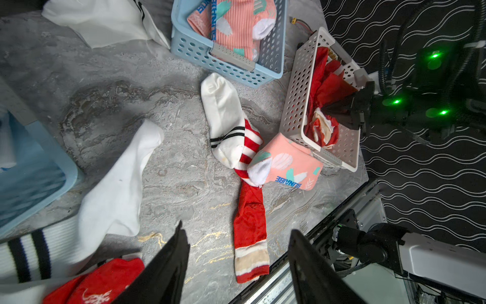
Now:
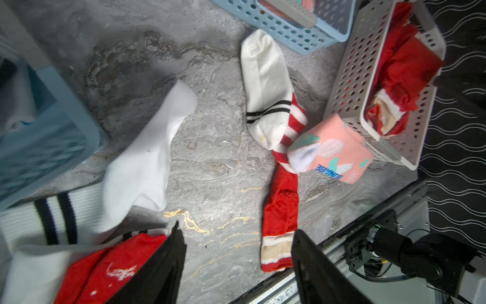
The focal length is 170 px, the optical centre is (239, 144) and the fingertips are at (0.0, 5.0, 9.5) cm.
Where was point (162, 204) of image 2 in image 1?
[136, 228]
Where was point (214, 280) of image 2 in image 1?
[191, 299]
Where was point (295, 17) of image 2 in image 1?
[238, 64]
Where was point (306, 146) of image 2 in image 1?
[260, 162]
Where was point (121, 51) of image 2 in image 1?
[95, 99]
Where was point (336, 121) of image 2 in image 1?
[281, 139]
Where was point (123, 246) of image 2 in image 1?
[97, 271]
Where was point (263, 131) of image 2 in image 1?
[224, 153]
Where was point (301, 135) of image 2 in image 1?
[257, 153]
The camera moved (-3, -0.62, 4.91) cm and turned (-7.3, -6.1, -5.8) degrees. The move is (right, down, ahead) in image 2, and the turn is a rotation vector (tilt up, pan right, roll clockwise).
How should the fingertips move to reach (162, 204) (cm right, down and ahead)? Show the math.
Same point in image 1: (136, 228)
Lens distortion: small, but non-square pixels can throw off triangulation
Depth by eye ≈ 21.7 cm
Right of the camera ≈ -9.8 cm
Down from the camera ≈ 7.1 cm
From the fingertips = (right, down, depth) − fingertips = (-9.8, 7.1, 21.7) − (0.0, 5.0, 9.5) = (-9.8, 2.1, 12.2) cm
Would closing now pinch that exact spot? no
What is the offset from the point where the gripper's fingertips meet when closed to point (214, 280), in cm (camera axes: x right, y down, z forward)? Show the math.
Same point in image 1: (191, 299)
Lens distortion: small
Without the rotation = (191, 299) rotated by (7.3, 6.1, 5.8) degrees = (201, 256)
Disparity in y = 256 − 280 = -24 px
Pixels from centre = 256 − 144 = 112 px
Depth = (focal length × move down − pixels from centre × move ahead) ÷ disparity = (170 × (-0.62) − 112 × 4.91) ÷ (-24) = (-105.4 − 549.92) ÷ (-24) = -655.32 ÷ (-24) = 27.3 cm
Right of the camera ≈ -4.0 cm
Down from the camera ≈ 20.5 cm
From the fingertips = (right, down, depth) − fingertips = (-4.0, 20.5, 27.3) − (0.0, 5.0, 9.5) = (-4.0, 15.5, 17.8) cm
Would closing now pinch that exact spot? no
